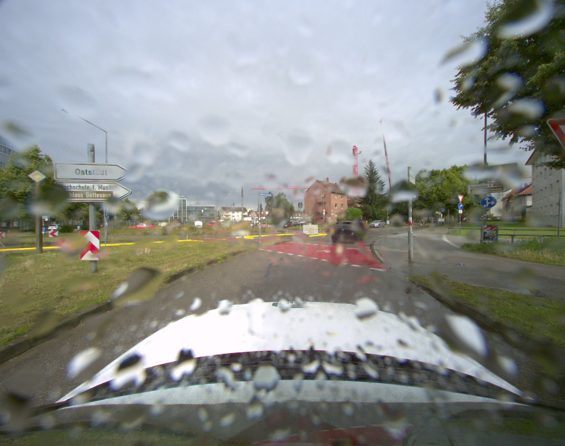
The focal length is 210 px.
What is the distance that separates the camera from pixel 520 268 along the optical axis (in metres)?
6.27

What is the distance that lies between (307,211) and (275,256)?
5487 centimetres

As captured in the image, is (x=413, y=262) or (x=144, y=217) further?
(x=413, y=262)

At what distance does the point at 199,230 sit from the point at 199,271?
1981cm

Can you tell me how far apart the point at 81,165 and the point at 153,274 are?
3.37m

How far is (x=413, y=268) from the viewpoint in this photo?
22.2ft

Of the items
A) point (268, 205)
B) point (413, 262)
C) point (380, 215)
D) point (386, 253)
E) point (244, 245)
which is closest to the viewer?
point (413, 262)

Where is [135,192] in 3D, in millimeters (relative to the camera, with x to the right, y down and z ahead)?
(-4085, -773, 5730)

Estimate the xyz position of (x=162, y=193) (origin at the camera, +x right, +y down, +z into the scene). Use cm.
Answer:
(-348, -79, 593)

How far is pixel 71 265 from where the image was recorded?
6697 millimetres

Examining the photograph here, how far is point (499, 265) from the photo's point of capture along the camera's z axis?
6673 millimetres

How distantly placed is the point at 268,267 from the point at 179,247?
22.8 ft

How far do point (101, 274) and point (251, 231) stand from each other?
74.7 ft

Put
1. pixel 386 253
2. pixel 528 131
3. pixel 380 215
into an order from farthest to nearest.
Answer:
pixel 380 215, pixel 386 253, pixel 528 131

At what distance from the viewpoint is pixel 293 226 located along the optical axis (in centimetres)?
4326

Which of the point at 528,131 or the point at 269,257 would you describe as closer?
the point at 528,131

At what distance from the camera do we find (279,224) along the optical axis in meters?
67.2

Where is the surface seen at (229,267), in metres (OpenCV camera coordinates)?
(-1.92, 1.53, 7.15)

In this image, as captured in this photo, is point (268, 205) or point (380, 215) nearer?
point (268, 205)

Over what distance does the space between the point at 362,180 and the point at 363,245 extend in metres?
50.7

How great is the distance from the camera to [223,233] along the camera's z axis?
26.0 meters

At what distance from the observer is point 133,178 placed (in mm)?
5702

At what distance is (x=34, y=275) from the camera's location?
17.7ft
